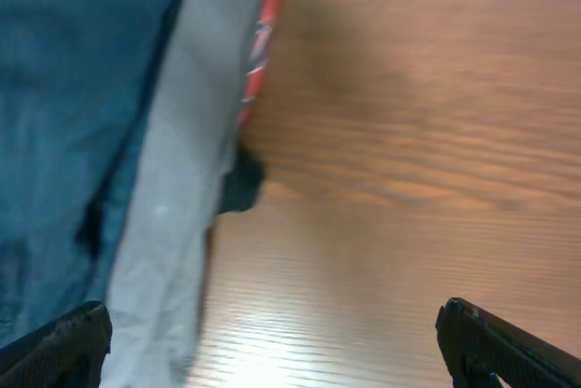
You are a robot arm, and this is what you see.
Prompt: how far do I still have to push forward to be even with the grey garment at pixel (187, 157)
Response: About 7.0 in.

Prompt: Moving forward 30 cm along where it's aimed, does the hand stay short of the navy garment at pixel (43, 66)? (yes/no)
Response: No.

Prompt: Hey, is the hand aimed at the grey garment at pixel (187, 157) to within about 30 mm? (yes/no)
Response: No.

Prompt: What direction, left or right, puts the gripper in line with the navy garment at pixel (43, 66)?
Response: Left.

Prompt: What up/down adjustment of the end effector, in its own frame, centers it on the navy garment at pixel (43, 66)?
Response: Up: 1.7 in.

